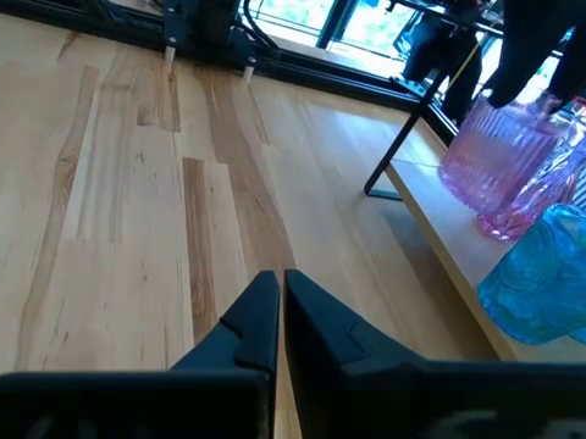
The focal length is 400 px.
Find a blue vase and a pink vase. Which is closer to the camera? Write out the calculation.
Blue vase: pixel (553, 287), depth ~ 25.2 cm
Pink vase: pixel (509, 135), depth ~ 27.9 cm
Depths: 25.2 < 27.9
Closer: blue vase
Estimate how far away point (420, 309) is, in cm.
33.0
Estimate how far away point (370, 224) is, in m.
0.394
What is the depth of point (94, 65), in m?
0.446
